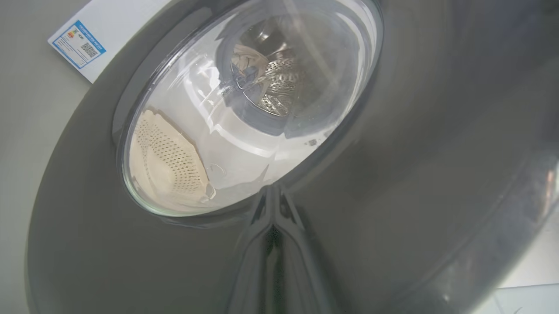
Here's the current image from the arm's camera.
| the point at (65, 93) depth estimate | 45.4 cm |
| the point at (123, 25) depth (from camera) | 39.8 cm |
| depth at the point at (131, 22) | 39.3 cm |
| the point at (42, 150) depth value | 39.4 cm |
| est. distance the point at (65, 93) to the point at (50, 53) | 9.5 cm |
